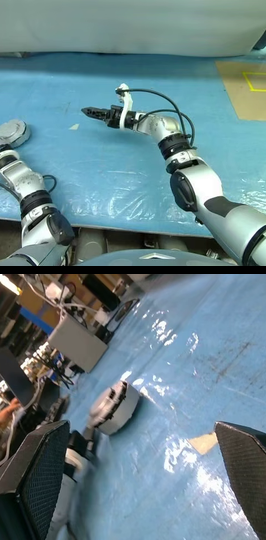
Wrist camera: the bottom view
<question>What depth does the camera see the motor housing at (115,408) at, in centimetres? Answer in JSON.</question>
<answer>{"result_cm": 31.2}</answer>
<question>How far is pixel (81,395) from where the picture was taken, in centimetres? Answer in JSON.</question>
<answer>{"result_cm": 65.7}</answer>
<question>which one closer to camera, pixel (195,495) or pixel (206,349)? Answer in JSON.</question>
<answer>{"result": "pixel (195,495)"}</answer>
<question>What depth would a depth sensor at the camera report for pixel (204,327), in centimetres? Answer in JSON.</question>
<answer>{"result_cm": 32.3}</answer>
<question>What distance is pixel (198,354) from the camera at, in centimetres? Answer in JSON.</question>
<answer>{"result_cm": 29.6}</answer>
